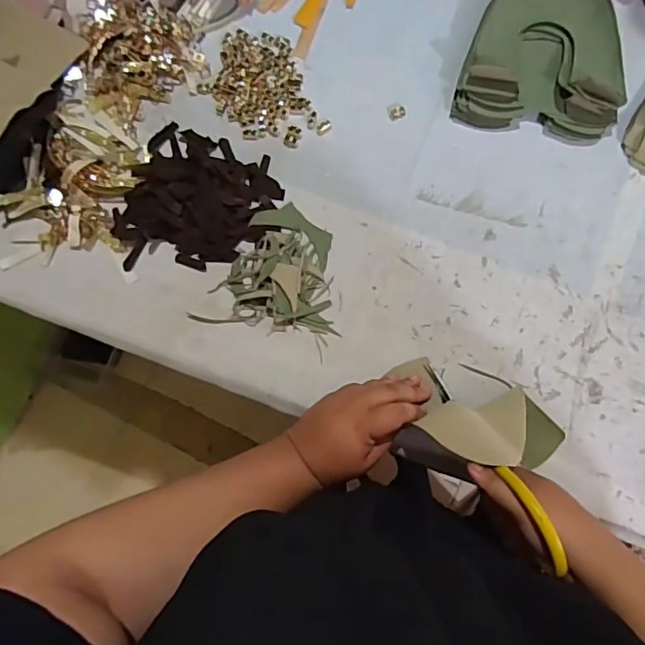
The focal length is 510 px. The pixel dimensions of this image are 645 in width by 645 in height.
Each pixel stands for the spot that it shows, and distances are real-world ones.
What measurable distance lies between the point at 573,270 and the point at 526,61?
0.755ft

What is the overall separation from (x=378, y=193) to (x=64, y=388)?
1084 millimetres

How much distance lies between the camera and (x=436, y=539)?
0.315 meters

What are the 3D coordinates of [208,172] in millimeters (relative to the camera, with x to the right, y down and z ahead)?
(-115, -154, 532)

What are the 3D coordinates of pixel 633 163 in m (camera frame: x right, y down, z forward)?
(0.340, -0.173, 0.528)

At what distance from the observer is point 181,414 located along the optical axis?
1.327 m

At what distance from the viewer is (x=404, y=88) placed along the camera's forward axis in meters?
0.558

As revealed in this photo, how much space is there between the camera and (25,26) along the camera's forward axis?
581 mm

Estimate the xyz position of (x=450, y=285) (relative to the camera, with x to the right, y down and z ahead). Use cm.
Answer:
(13.6, -3.9, 53.0)

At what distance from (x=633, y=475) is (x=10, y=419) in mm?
1375

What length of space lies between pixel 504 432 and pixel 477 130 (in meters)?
0.323

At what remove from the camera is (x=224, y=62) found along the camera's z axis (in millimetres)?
575

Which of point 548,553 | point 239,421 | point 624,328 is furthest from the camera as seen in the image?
point 239,421

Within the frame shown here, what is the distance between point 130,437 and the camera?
1.335 meters

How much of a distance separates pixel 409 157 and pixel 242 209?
0.623 feet

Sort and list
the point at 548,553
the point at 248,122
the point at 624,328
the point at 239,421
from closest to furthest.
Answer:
the point at 548,553, the point at 624,328, the point at 248,122, the point at 239,421

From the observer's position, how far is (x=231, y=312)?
541 millimetres

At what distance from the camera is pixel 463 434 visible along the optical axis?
0.478 m

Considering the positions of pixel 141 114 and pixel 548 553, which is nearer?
pixel 548 553

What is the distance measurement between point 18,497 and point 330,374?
1174 millimetres

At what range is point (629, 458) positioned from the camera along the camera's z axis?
0.495 metres

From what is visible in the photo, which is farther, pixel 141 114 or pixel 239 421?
pixel 239 421

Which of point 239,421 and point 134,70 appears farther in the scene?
point 239,421
